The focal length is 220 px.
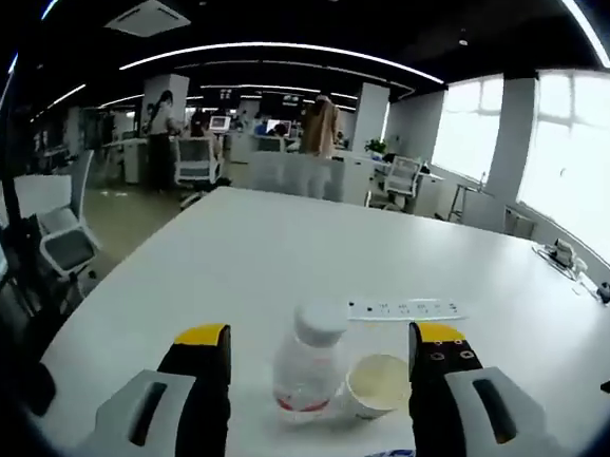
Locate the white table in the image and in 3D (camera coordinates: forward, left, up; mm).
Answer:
[293,250], at (512, 26, -51)

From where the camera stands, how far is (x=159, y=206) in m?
2.405

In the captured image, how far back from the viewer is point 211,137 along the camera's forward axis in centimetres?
210.1

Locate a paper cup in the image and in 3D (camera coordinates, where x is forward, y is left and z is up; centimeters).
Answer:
(377, 382), at (19.2, -7.6, -16.9)

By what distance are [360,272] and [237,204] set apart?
1.537ft

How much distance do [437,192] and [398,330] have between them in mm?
3295

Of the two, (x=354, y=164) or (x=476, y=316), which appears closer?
(x=476, y=316)

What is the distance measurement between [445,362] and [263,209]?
69.2 cm

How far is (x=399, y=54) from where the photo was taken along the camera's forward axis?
286.4 cm

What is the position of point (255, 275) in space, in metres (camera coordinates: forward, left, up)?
(0.409, 0.093, -0.089)

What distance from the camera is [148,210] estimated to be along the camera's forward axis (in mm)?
2252

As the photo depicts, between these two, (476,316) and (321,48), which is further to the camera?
(321,48)

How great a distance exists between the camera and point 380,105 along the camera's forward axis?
4912 millimetres

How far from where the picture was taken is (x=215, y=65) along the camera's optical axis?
3.915m

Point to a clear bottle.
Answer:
[307,362]

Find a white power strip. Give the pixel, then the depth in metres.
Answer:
(402, 308), 0.368 metres

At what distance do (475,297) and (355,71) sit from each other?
215.14 inches

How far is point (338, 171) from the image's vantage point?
971mm

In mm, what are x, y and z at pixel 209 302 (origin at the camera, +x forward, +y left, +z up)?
(327, 157, -119)

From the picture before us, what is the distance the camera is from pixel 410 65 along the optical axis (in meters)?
2.939

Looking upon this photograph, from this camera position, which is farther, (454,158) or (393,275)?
(454,158)
